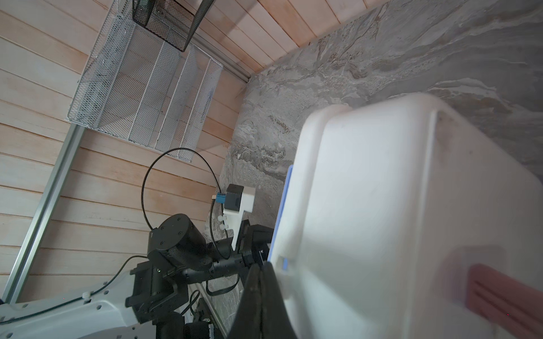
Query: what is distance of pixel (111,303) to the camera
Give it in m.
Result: 0.269
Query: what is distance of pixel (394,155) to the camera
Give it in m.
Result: 0.063
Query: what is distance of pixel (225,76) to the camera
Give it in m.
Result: 0.782
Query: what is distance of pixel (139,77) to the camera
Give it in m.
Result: 0.588
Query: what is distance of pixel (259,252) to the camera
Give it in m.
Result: 0.299
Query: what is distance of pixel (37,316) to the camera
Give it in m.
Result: 0.248
